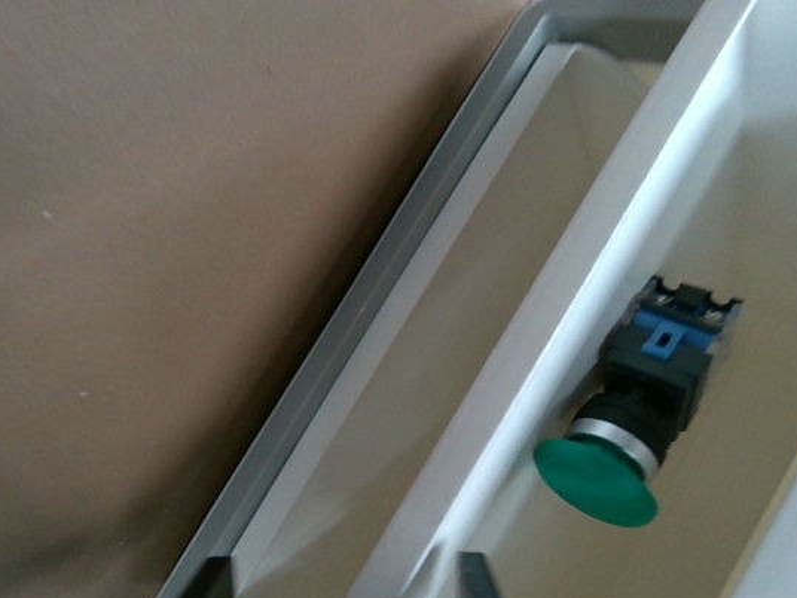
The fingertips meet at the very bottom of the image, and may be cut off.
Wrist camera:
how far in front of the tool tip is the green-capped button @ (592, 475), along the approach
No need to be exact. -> approx. 1 centimetre
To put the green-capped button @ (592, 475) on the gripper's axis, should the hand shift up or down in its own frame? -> up
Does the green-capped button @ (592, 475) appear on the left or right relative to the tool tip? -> right
